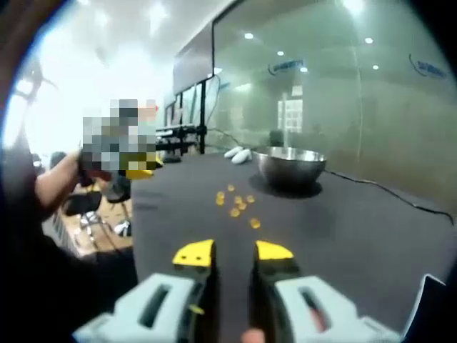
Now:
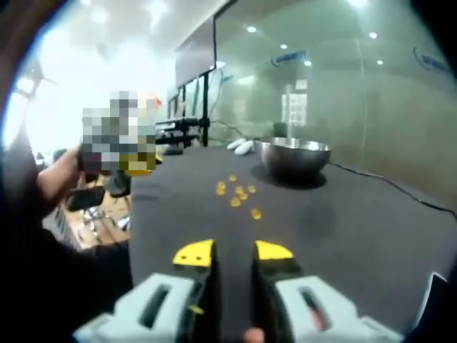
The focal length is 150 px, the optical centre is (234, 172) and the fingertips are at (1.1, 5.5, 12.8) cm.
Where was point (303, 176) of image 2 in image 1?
[300, 185]
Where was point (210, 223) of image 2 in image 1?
[210, 229]
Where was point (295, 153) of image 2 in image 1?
[292, 164]
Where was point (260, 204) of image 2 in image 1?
[259, 213]
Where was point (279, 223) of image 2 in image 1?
[278, 230]
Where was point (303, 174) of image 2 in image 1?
[299, 184]
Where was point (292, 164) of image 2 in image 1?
[289, 175]
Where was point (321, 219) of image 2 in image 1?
[319, 224]
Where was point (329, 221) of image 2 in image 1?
[326, 226]
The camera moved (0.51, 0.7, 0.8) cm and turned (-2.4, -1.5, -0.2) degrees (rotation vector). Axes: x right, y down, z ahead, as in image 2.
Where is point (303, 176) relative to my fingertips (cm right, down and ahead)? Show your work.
In image 1: (300, 185)
Lens distortion: small
With the camera's turn undone = (300, 185) rotated by (2.4, 1.5, 0.2) degrees = (305, 179)
Shift in y = 179 - 176 = 3 px, too small to triangulate
Depth by eye ≈ 29.8 cm
Right of the camera ≈ 14.8 cm
Down from the camera ≈ 0.7 cm
Offset = (right, down, depth) - fingertips = (14.8, 0.7, 29.8) - (1.1, 5.5, 12.8) = (13.7, -4.8, 17.0) cm
Between the fingers? no
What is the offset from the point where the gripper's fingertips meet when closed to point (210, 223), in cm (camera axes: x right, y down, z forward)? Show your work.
In image 1: (210, 229)
Lens distortion: small
With the camera's turn undone = (210, 229) rotated by (2.4, 1.5, 0.2) degrees = (214, 222)
Shift in x = 214 - 210 = 4 px, too small to triangulate
Depth by eye ≈ 19.7 cm
Right of the camera ≈ -3.3 cm
Down from the camera ≈ 7.0 cm
Offset = (right, down, depth) - fingertips = (-3.3, 7.0, 19.7) - (1.1, 5.5, 12.8) = (-4.4, 1.5, 6.9) cm
Between the fingers? no
